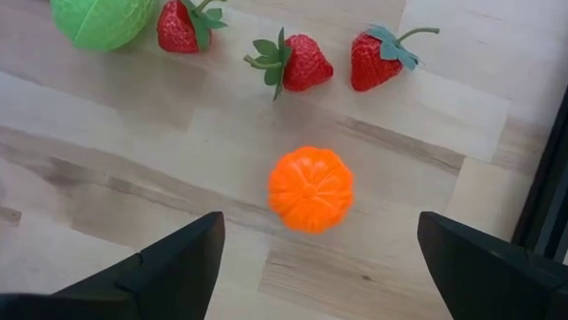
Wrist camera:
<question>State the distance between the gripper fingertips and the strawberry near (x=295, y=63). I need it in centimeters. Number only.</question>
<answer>10.7</answer>
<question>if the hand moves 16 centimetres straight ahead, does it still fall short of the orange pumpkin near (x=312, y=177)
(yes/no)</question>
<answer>No</answer>
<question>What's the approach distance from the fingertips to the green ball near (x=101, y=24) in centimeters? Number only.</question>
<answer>9.3</answer>
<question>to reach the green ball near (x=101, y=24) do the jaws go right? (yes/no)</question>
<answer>No</answer>
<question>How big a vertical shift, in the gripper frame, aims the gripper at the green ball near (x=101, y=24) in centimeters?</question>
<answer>7.2 up</answer>
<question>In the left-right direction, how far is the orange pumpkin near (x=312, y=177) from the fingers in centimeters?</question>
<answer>0.4 to the left</answer>
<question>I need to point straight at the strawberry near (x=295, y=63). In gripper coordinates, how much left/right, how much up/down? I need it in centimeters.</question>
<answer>1.4 to the left; 5.1 up</answer>
